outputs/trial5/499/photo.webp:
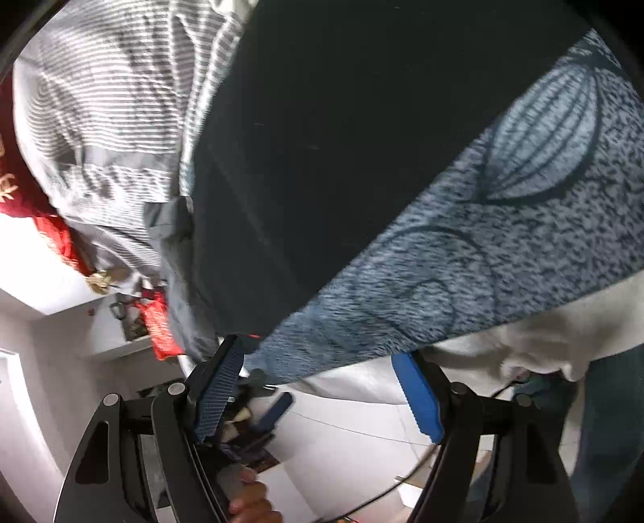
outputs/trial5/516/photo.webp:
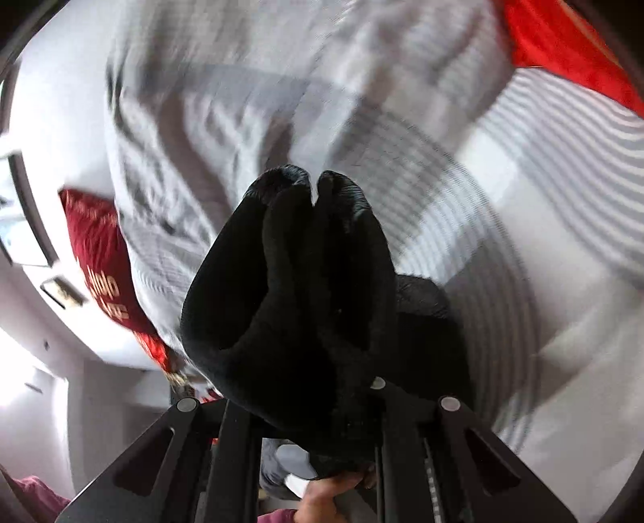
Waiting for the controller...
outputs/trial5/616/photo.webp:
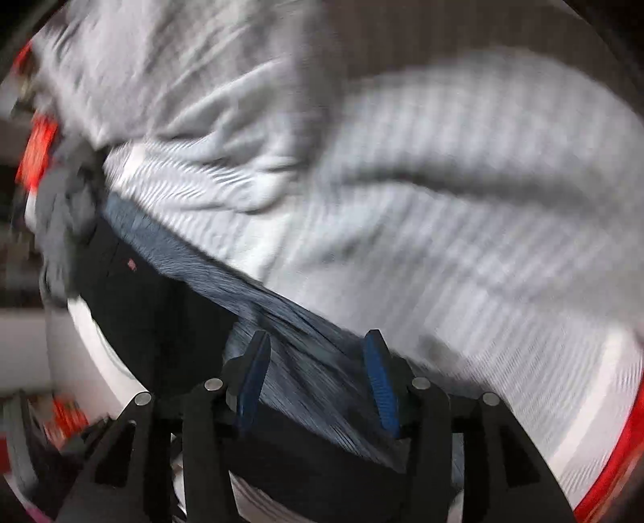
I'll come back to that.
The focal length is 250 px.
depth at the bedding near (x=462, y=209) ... 0.129 m
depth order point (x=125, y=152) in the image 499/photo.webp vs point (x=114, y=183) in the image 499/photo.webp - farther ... Point (x=114, y=183) in the image 499/photo.webp
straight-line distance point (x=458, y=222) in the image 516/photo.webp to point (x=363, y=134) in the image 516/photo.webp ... 0.138 m
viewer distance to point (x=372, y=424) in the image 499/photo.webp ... 1.048 m
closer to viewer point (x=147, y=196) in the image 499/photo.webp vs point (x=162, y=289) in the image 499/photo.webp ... Point (x=147, y=196) in the image 499/photo.webp
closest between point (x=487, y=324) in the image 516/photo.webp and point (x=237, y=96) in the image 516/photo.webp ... Point (x=487, y=324) in the image 516/photo.webp
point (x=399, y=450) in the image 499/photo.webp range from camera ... 0.915 m
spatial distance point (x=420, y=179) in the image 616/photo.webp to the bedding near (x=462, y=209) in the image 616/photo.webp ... 0.033 m
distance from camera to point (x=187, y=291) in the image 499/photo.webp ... 0.377 m
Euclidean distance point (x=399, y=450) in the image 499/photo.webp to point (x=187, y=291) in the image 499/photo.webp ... 1.150 m
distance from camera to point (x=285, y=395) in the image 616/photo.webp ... 0.172 m
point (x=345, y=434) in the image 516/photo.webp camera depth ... 0.070 m
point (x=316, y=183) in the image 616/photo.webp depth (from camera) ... 0.190 m
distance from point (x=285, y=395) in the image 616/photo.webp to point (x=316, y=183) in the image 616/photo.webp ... 0.167 m
